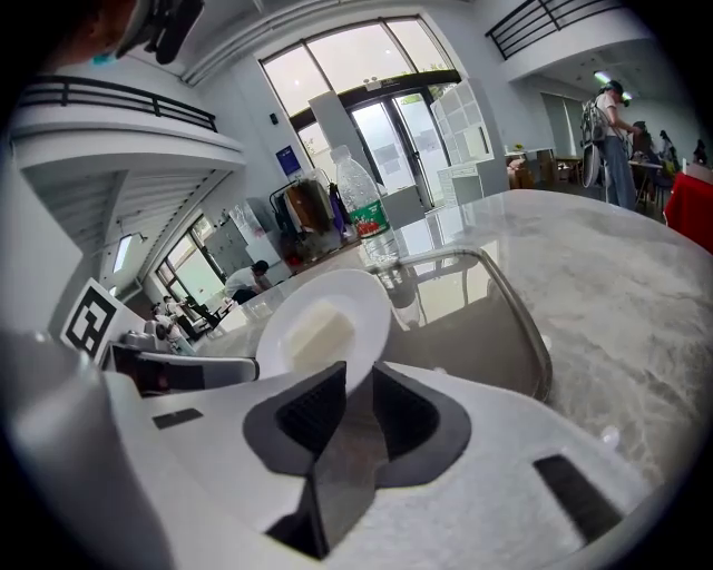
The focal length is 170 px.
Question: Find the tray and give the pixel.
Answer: [490, 324]

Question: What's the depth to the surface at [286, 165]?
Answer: 238.1 cm or so.

